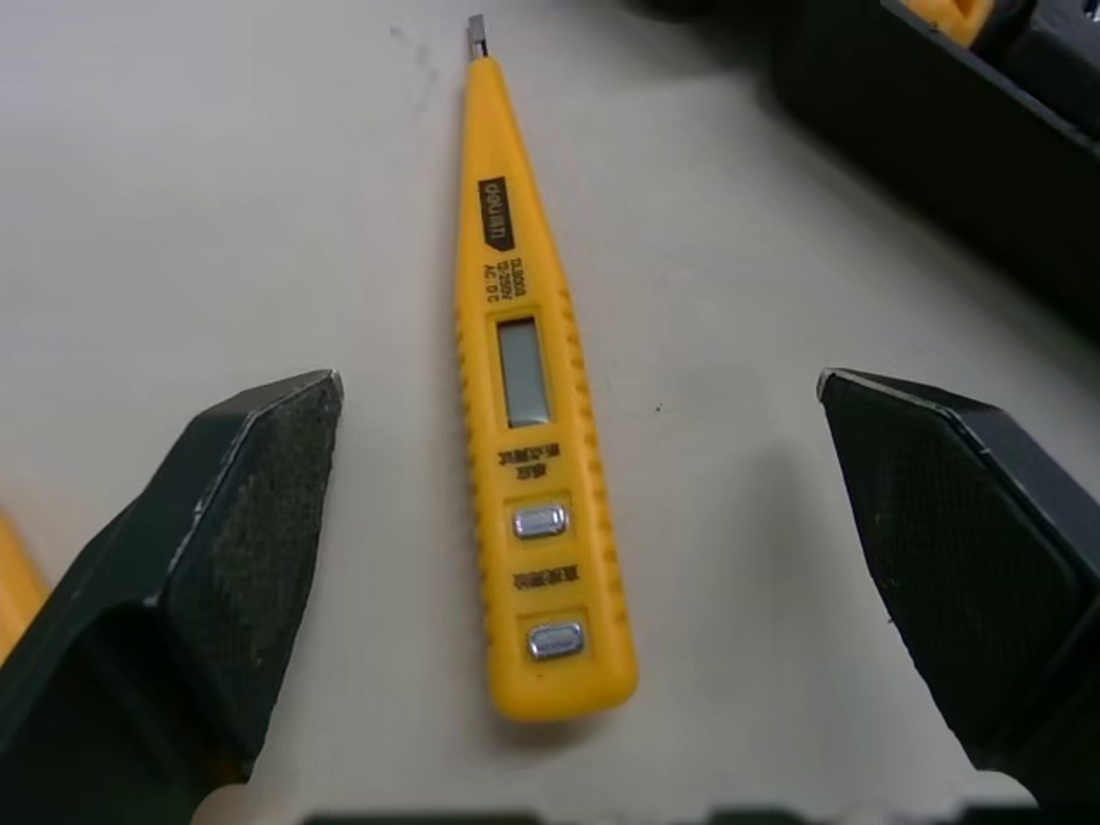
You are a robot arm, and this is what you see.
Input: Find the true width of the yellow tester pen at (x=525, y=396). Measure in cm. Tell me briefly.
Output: The yellow tester pen at (x=525, y=396) measures 1.8cm across.
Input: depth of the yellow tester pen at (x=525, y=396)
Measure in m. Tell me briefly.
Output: Looking through the camera, the yellow tester pen at (x=525, y=396) is about 0.098m away.
